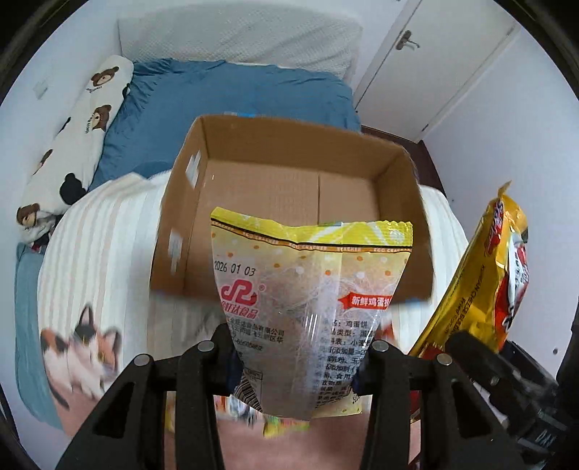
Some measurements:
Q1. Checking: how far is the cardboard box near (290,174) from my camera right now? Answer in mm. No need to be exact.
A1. 375

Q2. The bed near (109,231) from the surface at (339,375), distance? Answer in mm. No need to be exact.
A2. 387

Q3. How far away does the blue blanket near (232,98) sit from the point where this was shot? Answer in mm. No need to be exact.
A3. 882

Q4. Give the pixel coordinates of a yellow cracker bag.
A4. (311,289)

